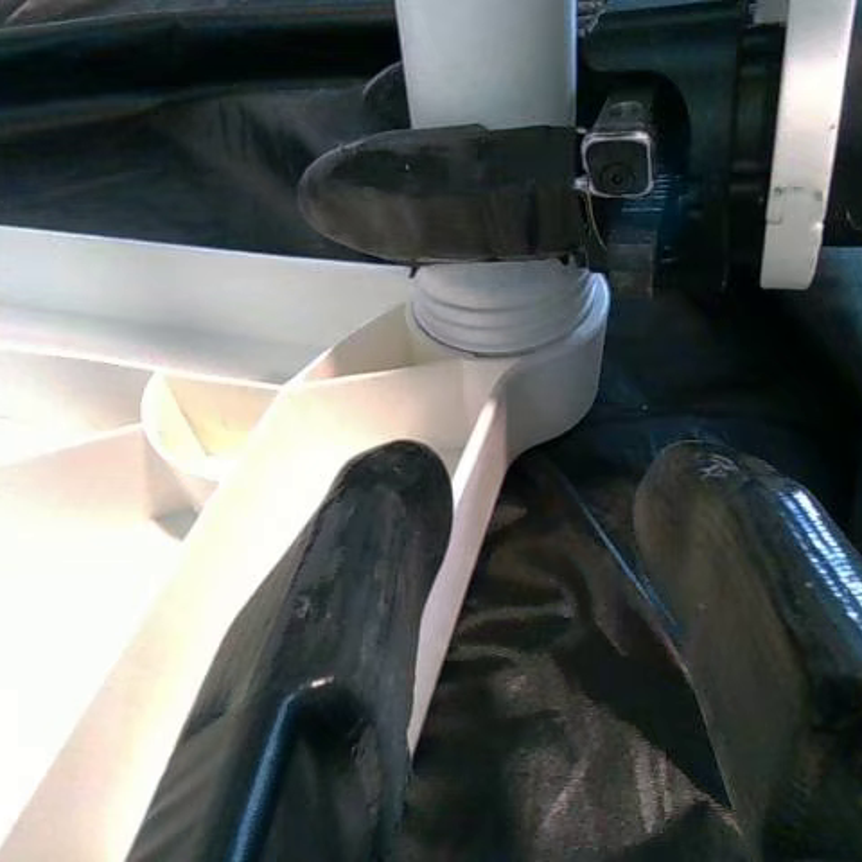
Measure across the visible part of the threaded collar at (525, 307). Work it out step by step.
Actual span ≈ 4.7 cm
Endpoints: (412, 313), (590, 305)
Span in the image = √((590 - 412)² + (313 - 305)²) = 178 px
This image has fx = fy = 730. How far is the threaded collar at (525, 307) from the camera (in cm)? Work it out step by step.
Distance from the camera = focal length · actual span / span in the image = 730 · 4.7 / 178 = 19.3 cm
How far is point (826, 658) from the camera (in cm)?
5.9
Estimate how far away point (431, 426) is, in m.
0.190
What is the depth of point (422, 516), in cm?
8.3
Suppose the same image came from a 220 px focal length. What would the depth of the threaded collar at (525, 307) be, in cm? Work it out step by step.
Distance from the camera = focal length · actual span / span in the image = 220 · 4.7 / 178 = 5.8 cm
